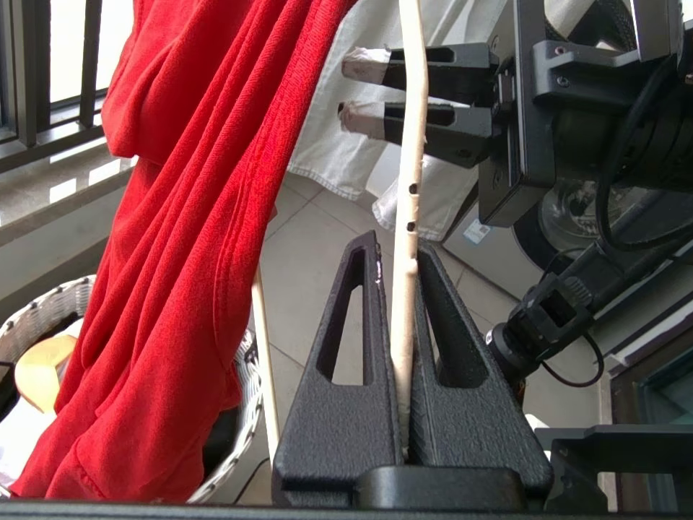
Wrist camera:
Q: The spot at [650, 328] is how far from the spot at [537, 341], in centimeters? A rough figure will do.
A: 130 centimeters
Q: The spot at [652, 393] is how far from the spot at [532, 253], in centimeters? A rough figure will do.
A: 66 centimeters
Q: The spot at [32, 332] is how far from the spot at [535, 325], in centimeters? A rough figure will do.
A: 72 centimeters
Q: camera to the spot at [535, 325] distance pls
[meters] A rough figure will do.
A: 0.62 meters
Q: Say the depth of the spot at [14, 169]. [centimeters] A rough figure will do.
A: 93 centimeters
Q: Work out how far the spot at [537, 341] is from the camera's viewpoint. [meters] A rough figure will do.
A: 0.63 meters
